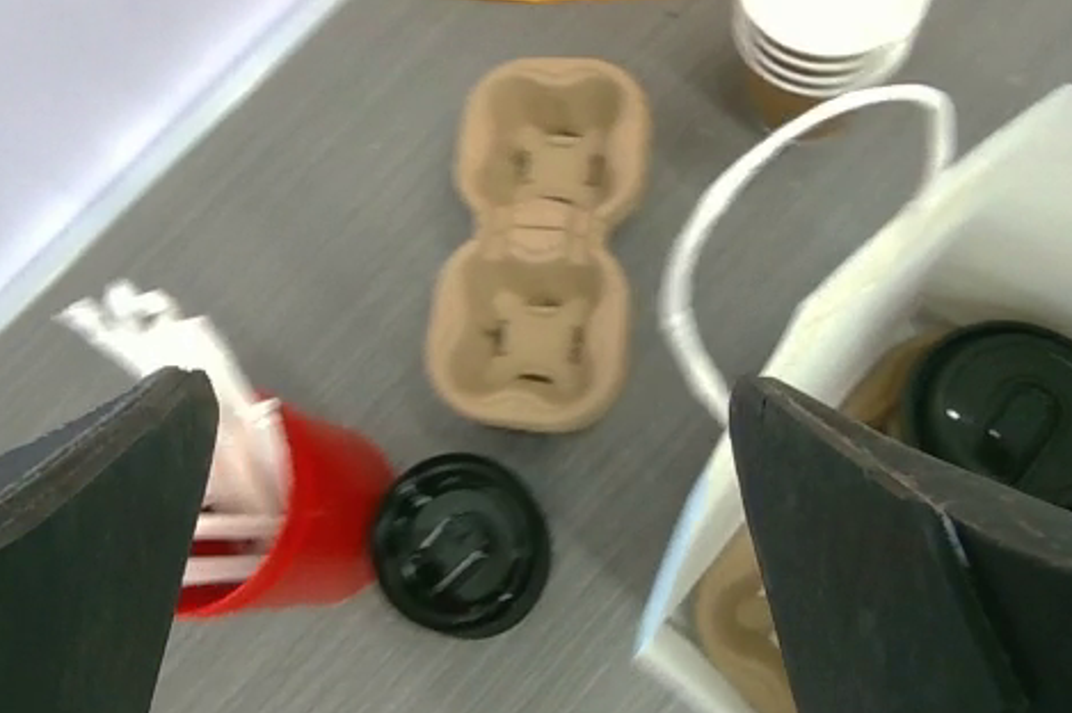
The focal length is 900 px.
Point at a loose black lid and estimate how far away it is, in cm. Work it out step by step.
Location: (458, 545)
Endpoints: (460, 455), (460, 638)
Span in pixels = 638 − 455 = 183 px
Physical span ≈ 8.9 cm
Depth = focal length × physical span ÷ span in pixels = 900 × 8.9 ÷ 183 = 43.8 cm
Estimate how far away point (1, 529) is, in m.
0.08
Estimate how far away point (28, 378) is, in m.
0.61
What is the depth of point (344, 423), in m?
0.55
